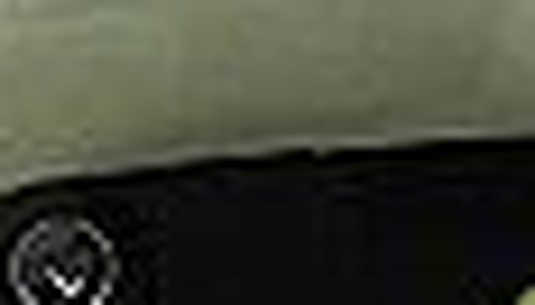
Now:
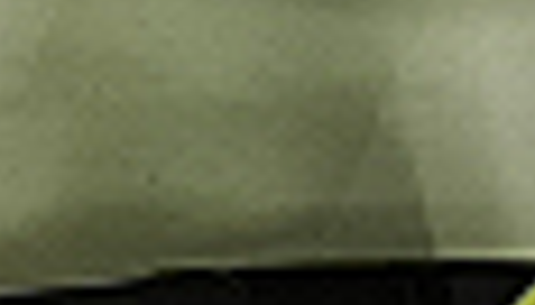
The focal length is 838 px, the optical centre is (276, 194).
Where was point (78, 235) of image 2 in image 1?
[182, 137]
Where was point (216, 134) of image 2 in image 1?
[334, 14]
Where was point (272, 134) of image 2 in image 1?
[401, 10]
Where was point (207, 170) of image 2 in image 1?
[325, 57]
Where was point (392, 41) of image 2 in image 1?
out of view
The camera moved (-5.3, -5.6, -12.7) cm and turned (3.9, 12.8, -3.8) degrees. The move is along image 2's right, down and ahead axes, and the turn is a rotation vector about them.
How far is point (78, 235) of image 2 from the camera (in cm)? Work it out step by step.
Match in image 1: (182, 137)
Lens distortion: small
With the camera's turn undone = (182, 137) rotated by (-3.9, -12.8, 3.8) degrees = (-13, 180)
Shift in x = -13 - 78 = -91 px
Pixels from centre = -13 - 276 = -289 px
Depth = (focal length * move right - pixels from centre * move ahead) / shift = (838 * (-5.3) - (-289) * (-12.7)) / (-91) = (-4441.4 - 3670.3) / (-91) = -8111.7 / (-91) = 89.1 cm
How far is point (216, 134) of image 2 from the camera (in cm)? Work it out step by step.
Match in image 1: (334, 14)
Lens distortion: small
With the camera's turn undone = (334, 14) rotated by (-3.9, -12.8, 3.8) degrees = (156, 70)
Shift in y = 70 - 134 = -64 px
Pixels from centre = 70 - 194 = -124 px
Depth = (focal length * move down - pixels from centre * move ahead) / shift = (838 * (-5.6) - (-124) * (-12.7)) / (-64) = (-4692.8 - 1574.8) / (-64) = -6267.6 / (-64) = 97.9 cm
